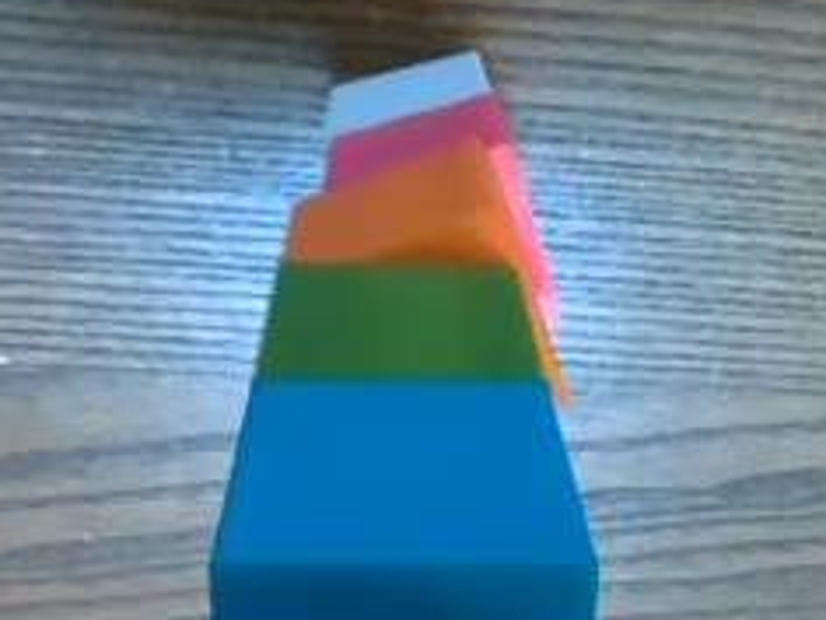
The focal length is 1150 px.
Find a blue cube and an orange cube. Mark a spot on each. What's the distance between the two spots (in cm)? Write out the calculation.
Blue cube: at (400, 562), depth: about 7.5 cm
Orange cube: at (425, 211), depth: about 12.6 cm
Gap across the image: about 2.7 cm
Depth gap = 12.6 - 7.5 = 5.1 cm
Distance = sqrt(gap across the image^2 + depth gap^2) = sqrt(2.7^2 + 5.1^2) = 5.8 cm
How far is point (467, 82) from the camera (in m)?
0.17
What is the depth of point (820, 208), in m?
0.20
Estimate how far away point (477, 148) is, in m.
0.14
